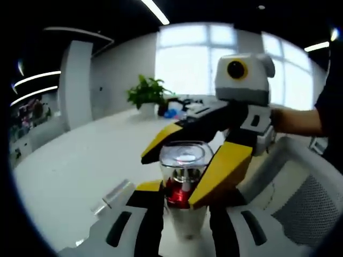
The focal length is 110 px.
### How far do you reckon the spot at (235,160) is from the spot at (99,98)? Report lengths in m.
3.283 m

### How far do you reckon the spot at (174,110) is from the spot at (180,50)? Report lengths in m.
1.696 m

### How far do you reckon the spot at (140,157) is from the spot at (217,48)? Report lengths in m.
2.276 m

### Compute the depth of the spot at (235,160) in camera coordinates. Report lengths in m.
0.065 m

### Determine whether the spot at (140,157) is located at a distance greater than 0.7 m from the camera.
no

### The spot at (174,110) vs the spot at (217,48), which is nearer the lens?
the spot at (174,110)

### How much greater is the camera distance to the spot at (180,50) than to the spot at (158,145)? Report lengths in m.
1.719 m

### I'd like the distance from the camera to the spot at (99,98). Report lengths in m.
2.313 m

